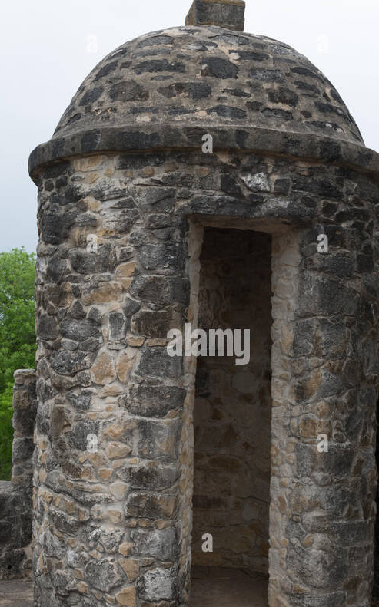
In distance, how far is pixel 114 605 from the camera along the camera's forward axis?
4.59 metres

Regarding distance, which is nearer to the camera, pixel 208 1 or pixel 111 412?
pixel 111 412

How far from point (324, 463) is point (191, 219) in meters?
1.78

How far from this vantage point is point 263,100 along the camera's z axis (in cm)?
498

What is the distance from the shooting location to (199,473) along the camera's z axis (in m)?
7.02

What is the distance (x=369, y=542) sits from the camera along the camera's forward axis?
199 inches

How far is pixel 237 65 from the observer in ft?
16.7

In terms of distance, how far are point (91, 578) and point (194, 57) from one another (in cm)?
340

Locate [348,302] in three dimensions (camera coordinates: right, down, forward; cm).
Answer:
(104, 0, 499)

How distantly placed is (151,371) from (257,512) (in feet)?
9.09

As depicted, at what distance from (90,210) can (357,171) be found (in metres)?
1.77

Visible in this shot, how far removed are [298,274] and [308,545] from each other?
1.78m

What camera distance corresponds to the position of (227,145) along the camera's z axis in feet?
15.4

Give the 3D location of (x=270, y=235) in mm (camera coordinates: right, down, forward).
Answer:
(726, -609, 6924)

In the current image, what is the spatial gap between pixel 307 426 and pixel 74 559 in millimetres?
1740

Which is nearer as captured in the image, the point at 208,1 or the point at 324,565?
the point at 324,565

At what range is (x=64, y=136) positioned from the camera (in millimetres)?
5060

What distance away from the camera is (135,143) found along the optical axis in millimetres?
4739

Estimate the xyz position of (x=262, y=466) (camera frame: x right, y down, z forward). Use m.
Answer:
(0.67, 1.48, 6.83)

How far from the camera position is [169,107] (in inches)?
191
